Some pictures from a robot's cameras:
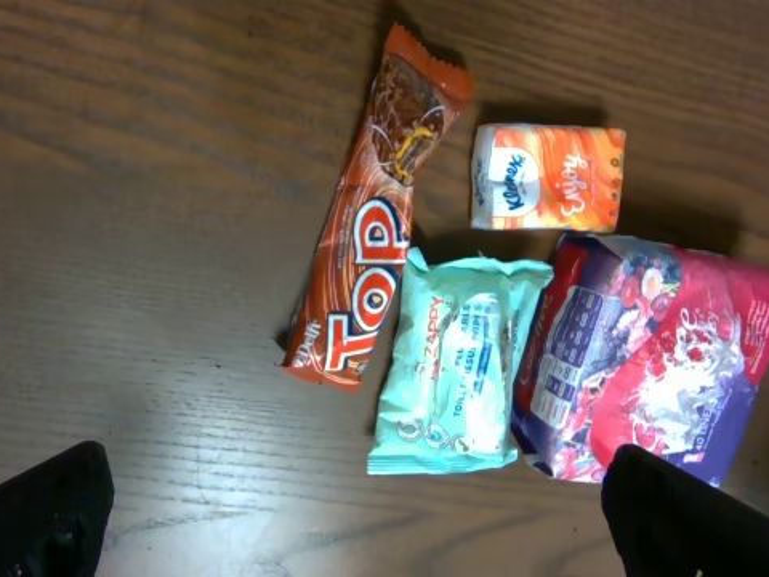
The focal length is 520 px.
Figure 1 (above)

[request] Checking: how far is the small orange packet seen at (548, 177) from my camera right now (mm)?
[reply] 251
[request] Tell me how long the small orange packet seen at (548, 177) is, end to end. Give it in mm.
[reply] 75
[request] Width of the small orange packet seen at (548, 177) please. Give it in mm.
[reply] 50
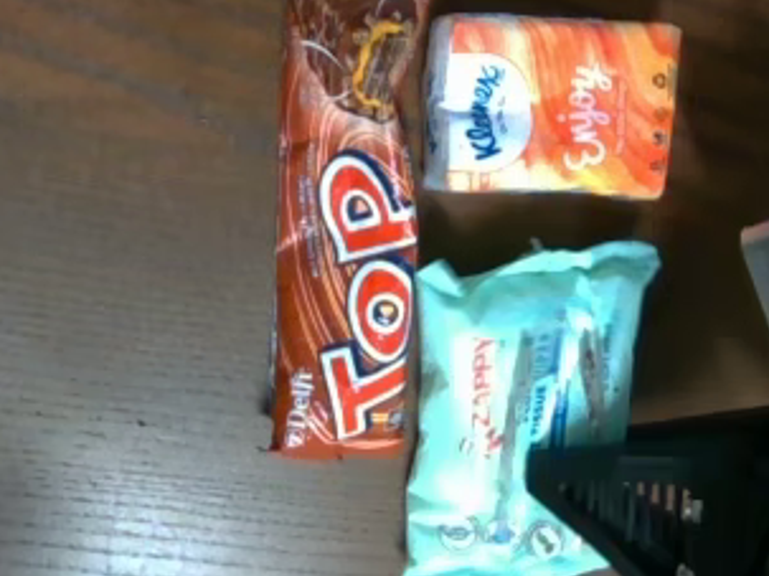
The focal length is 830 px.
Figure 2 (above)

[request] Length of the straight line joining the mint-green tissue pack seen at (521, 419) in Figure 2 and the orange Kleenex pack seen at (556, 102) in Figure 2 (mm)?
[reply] 98
